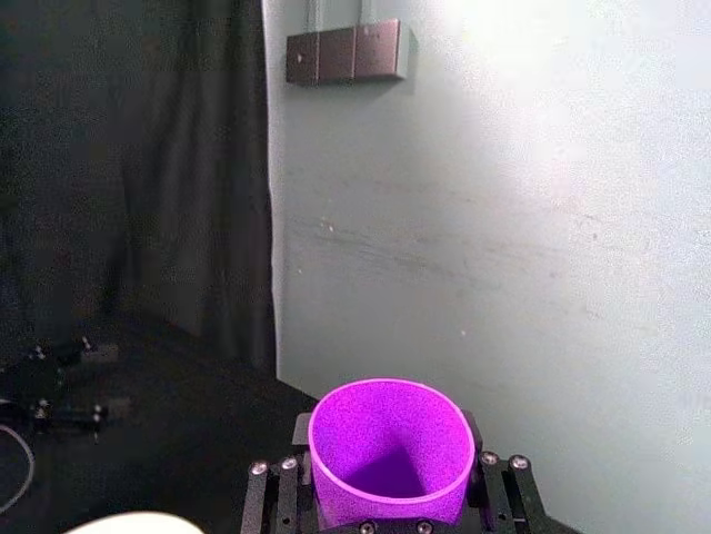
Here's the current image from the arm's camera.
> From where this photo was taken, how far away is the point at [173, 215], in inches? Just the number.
35.4
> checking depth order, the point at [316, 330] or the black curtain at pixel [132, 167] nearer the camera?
black curtain at pixel [132, 167]
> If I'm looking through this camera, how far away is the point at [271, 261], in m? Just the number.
1.017
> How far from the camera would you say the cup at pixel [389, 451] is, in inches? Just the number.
6.4
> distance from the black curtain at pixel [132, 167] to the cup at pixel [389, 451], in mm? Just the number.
847
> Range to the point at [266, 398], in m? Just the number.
0.602
